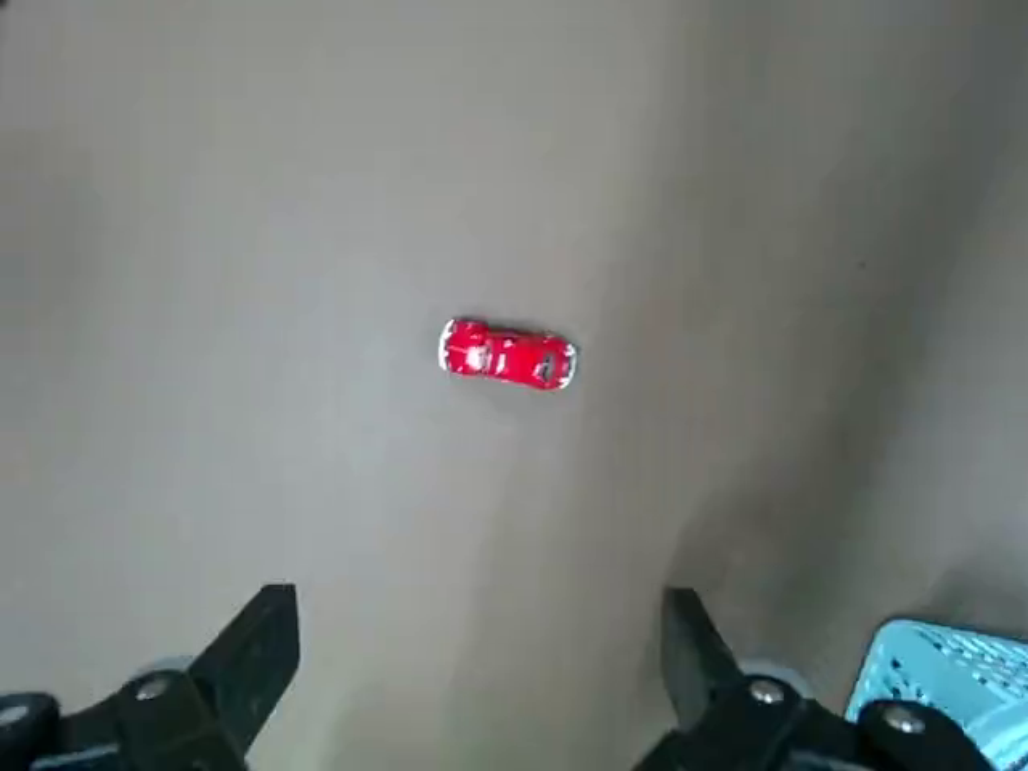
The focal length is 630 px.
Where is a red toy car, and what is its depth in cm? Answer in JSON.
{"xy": [537, 360], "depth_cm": 52.4}
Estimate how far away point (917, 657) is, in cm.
54.6
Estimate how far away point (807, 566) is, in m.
0.593
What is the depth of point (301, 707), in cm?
63.2
